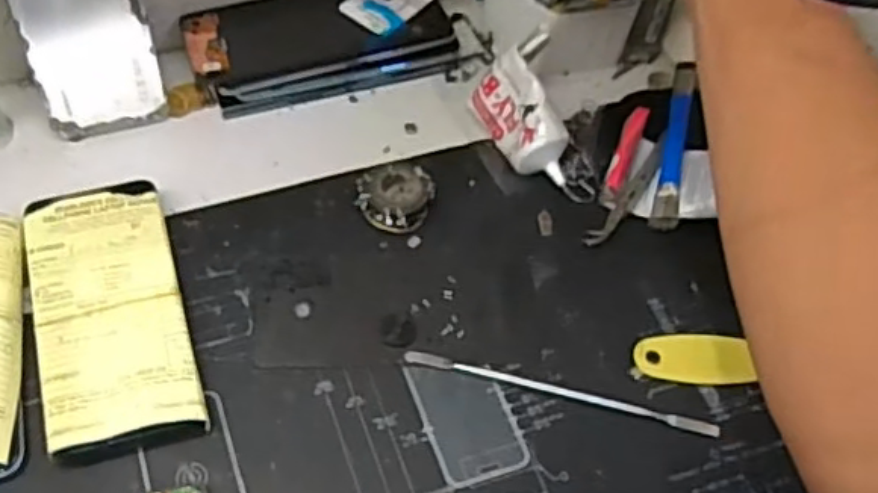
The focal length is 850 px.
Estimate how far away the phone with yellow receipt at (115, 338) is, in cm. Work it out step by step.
Endpoints: (82, 193), (128, 438)
Real size ≈ 13.8 cm
Size in pixels = √((128 − 82)² + (438 − 193)²) = 249 px
Distance from the camera = focal length × real size / size in pixels = 850 × 13.8 / 249 = 47.1 cm
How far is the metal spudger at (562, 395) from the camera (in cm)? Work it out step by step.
Endpoints: (403, 354), (720, 434)
Real size ≈ 17.8 cm
Size in pixels = √((720 − 403)² + (434 − 354)²) = 327 px
Distance from the camera = focal length × real size / size in pixels = 850 × 17.8 / 327 = 46.3 cm
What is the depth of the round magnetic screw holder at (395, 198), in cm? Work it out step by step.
Endpoints: (355, 197), (435, 197)
Real size ≈ 4.9 cm
Size in pixels = 435 − 355 = 80 px
Distance from the camera = focal length × real size / size in pixels = 850 × 4.9 / 80 = 52.1 cm
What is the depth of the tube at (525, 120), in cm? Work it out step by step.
Endpoints: (488, 68), (555, 178)
Real size ≈ 8.1 cm
Size in pixels = √((555 − 488)² + (178 − 68)²) = 129 px
Distance from the camera = focal length × real size / size in pixels = 850 × 8.1 / 129 = 53.4 cm
